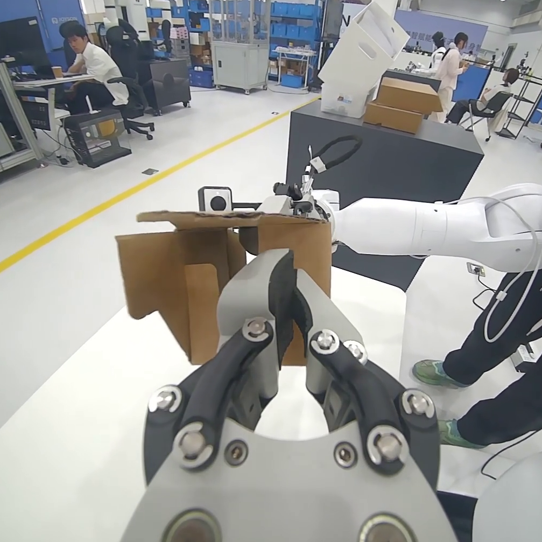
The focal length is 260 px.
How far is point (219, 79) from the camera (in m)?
5.24
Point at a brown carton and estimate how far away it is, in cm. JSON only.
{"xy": [398, 93], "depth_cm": 91.4}
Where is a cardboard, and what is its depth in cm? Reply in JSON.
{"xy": [391, 117], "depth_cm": 95.5}
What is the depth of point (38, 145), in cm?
224.5
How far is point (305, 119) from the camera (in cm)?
101.7
